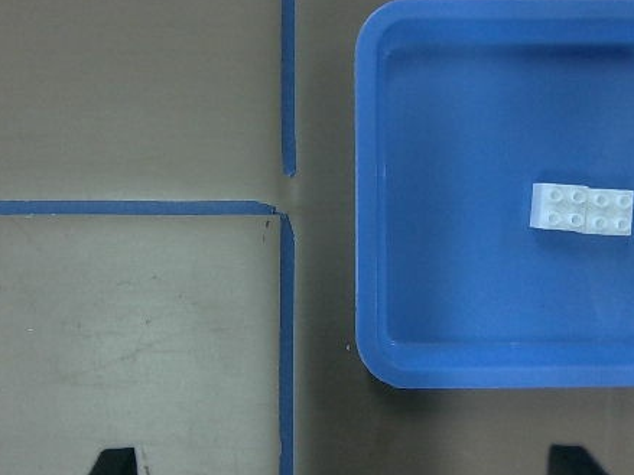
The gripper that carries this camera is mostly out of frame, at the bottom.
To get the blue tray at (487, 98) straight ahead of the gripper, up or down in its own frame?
Up.
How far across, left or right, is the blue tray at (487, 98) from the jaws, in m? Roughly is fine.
Right 0.12 meters.
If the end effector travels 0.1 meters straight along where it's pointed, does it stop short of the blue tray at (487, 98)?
Yes.
